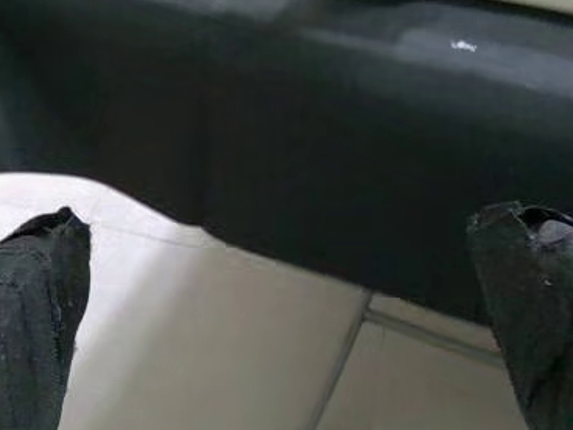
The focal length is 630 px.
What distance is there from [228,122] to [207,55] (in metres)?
0.029

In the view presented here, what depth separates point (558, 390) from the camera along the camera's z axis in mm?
81

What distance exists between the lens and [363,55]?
0.232 m

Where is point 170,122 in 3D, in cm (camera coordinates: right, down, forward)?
(-5.1, -4.1, 27.4)

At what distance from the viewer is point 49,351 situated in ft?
0.272

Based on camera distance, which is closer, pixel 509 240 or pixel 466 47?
pixel 509 240

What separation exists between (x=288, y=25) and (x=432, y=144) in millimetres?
70

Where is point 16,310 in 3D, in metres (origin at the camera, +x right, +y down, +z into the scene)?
(-0.032, 0.011, 0.072)

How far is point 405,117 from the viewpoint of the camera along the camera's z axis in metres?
0.230

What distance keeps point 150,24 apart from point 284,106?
0.066 meters

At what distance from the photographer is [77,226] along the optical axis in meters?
0.100

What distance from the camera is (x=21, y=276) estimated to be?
3.04 inches

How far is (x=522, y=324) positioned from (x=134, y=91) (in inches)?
8.63

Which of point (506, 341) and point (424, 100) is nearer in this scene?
point (506, 341)

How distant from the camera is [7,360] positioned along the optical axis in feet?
0.228

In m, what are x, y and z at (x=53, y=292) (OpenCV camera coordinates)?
(-0.032, 0.011, 0.086)

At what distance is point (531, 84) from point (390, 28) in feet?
0.176

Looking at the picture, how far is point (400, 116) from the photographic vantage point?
231 millimetres

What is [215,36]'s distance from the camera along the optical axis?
9.67 inches

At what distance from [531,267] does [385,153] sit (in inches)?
6.10

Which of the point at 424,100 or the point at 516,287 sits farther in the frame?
the point at 424,100
